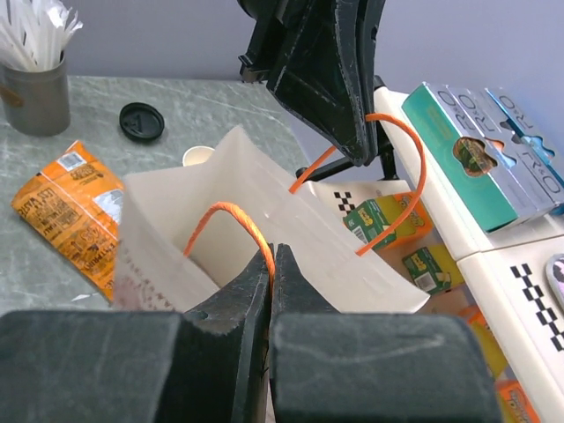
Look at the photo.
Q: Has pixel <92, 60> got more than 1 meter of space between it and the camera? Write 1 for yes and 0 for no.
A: 0
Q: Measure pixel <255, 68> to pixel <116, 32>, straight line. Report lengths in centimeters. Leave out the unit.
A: 70.7
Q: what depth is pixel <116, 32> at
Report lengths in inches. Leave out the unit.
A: 29.9
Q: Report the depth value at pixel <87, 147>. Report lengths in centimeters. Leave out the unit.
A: 69.4
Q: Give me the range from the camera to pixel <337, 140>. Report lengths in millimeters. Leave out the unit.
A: 241
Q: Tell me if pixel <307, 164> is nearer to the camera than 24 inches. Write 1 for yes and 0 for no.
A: 0
